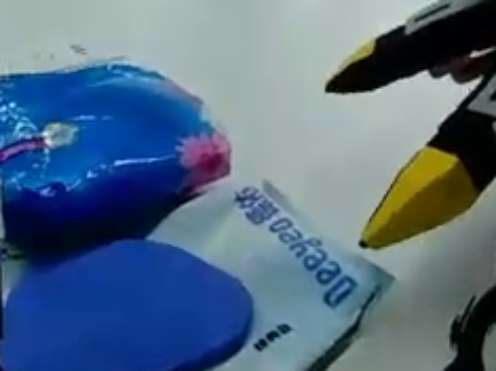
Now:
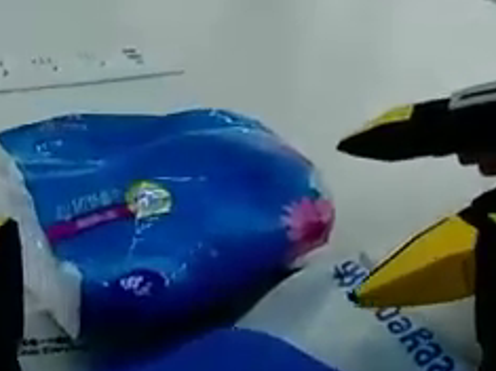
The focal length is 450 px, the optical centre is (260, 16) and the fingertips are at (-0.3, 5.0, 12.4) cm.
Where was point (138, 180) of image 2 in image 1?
[52, 120]
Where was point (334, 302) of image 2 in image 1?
[233, 221]
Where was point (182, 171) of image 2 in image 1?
[89, 112]
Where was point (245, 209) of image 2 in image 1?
[143, 141]
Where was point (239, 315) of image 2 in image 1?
[148, 230]
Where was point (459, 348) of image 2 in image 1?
[345, 252]
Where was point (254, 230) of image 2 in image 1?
[150, 157]
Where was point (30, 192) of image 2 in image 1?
out of view
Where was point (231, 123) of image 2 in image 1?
[132, 74]
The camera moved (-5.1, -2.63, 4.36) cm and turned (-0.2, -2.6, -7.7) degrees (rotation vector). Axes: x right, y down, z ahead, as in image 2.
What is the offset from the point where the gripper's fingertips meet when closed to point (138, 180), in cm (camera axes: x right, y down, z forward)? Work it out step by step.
Same point in image 1: (52, 120)
Lens distortion: large, but it mostly cancels out here
Without the rotation = (52, 120) rotated by (0.2, 2.6, 7.7) degrees = (65, 89)
Parallax in y = 89 − 180 = -91 px
Pixels from centre = 89 − 16 = 73 px
Depth = (focal length × move down − pixels from centre × move ahead) / parallax = (450 × (-2.63) − 73 × 4.36) / (-91) = (-1183.5 − 318.28) / (-91) = -1501.78 / (-91) = 16.5 cm
Right of the camera ≈ -4.8 cm
Down from the camera ≈ 6.5 cm
Offset = (right, down, depth) − fingertips = (-4.8, 6.5, 16.5) − (-0.3, 5.0, 12.4) = (-4.5, 1.5, 4.1) cm
Between the fingers? no
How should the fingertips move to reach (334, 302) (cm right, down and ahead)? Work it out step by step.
Same point in image 1: (233, 221)
Lens distortion: too large to triangulate
Depth ≈ 16.9 cm
Right of the camera ≈ 3.3 cm
Down from the camera ≈ 12.8 cm
Offset = (right, down, depth) − fingertips = (3.3, 12.8, 16.9) − (-0.3, 5.0, 12.4) = (3.6, 7.8, 4.5) cm
Between the fingers? no
